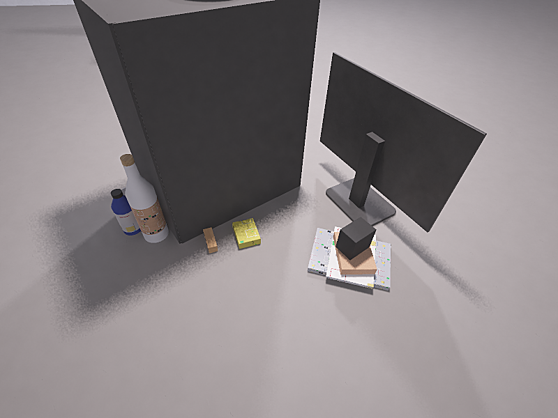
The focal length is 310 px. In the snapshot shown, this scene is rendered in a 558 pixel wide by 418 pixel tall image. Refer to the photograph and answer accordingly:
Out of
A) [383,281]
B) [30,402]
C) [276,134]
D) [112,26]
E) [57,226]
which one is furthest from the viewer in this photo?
[57,226]

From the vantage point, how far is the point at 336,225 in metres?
1.044

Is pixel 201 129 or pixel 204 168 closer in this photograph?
pixel 201 129

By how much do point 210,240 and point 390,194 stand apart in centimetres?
57.8

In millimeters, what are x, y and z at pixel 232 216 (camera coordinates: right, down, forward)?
(-156, 25, 1042)

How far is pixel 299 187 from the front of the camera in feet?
3.851

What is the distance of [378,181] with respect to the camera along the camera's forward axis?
0.994 meters

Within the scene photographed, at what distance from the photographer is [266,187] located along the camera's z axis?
1.059 m

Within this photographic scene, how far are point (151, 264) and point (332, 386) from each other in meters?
0.591

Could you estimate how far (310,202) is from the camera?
111.8 cm

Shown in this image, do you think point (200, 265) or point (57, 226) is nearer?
point (200, 265)

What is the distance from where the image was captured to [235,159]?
2.935ft

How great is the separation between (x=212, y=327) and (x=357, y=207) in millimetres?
623

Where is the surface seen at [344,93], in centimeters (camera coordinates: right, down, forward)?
(21.0, -36.8, 98.6)

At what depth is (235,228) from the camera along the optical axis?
0.986 metres

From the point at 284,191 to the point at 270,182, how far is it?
99mm

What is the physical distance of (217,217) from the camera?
0.998 m
